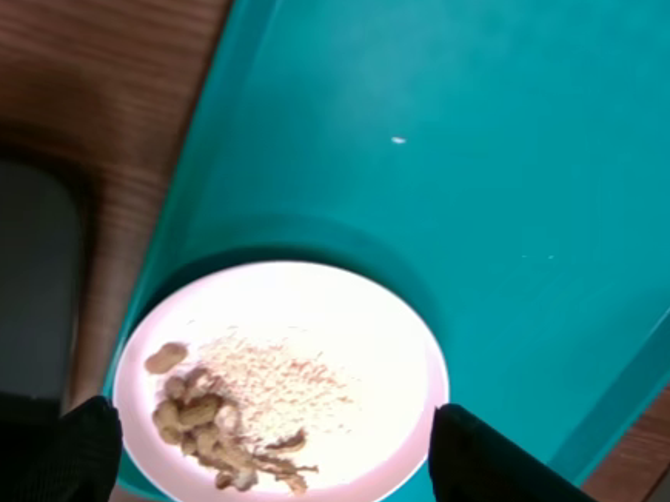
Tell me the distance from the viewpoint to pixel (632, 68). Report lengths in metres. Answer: The camera is 0.249 metres from pixel (632, 68).
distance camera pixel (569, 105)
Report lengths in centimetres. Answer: 25.1 centimetres.
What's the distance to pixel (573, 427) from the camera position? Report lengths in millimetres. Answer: Somewhere near 338 millimetres.
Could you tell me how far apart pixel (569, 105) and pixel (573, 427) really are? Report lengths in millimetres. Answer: Just about 206 millimetres.
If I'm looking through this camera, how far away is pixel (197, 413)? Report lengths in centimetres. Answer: Roughly 27.6 centimetres from the viewpoint.
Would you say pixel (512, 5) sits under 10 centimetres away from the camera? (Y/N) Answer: N
